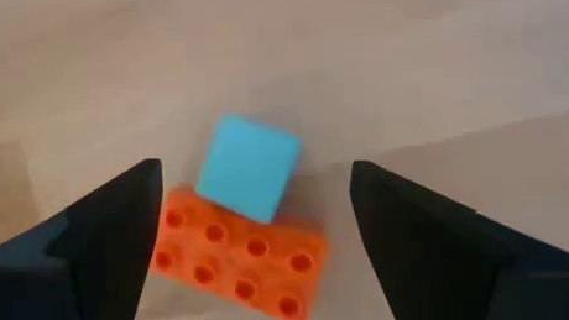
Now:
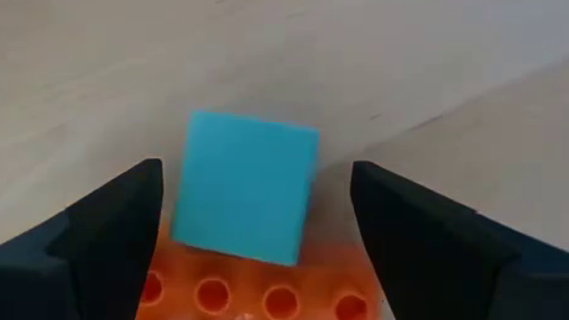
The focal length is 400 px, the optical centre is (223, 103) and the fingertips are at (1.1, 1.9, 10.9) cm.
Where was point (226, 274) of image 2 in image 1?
[225, 222]
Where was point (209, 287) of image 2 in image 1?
[213, 228]
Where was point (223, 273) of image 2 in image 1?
[223, 221]
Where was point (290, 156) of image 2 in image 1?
[279, 154]
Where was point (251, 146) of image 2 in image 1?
[257, 143]
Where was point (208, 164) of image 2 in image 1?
[227, 149]
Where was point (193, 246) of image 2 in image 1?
[208, 199]
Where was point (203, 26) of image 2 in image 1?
[250, 55]
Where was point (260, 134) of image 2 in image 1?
[264, 136]
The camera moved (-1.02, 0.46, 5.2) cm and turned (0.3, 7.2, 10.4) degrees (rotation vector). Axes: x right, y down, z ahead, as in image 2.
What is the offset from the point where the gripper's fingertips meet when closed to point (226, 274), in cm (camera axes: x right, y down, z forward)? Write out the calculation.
In image 1: (225, 222)
Lens distortion: small
Corrected for the turn = (225, 222) rotated by (-0.3, -7.2, -10.4) degrees = (197, 227)
Disparity in y = 227 - 274 = -47 px
Pixels from centre = 227 - 103 = 124 px
Depth = (focal length × move down - pixels from centre × move ahead) / disparity = (400 × 0.46 - 124 × 5.2) / (-47) = (184 - 644.8) / (-47) = -460.8 / (-47) = 9.8 cm
Right of the camera = (x - centre x) × depth / focal length = (226 - 223) × 9.8 / 400 = 0.1 cm
Down from the camera = (y - centre y) × depth / focal length = (274 - 103) × 9.8 / 400 = 4.2 cm
Offset = (right, down, depth) - fingertips = (0.1, 4.2, 9.8) - (1.1, 1.9, 10.9) = (-1.0, 2.3, -1.1) cm
Between the fingers? no
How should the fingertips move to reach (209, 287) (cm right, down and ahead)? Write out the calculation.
In image 1: (213, 228)
Lens distortion: small
Corrected for the turn = (213, 228) rotated by (-0.3, -7.2, -10.4) degrees = (186, 236)
Disparity in y = 236 - 287 = -51 px
Pixels from centre = 236 - 103 = 133 px
Depth = (focal length × move down - pixels from centre × move ahead) / disparity = (400 × 0.46 - 133 × 5.2) / (-51) = (184 - 691.6) / (-51) = -507.6 / (-51) = 10.0 cm
Right of the camera = (x - centre x) × depth / focal length = (209 - 223) × 10.0 / 400 = -0.3 cm
Down from the camera = (y - centre y) × depth / focal length = (287 - 103) × 10.0 / 400 = 4.6 cm
Offset = (right, down, depth) - fingertips = (-0.3, 4.6, 10.0) - (1.1, 1.9, 10.9) = (-1.4, 2.7, -0.9) cm
Between the fingers? no
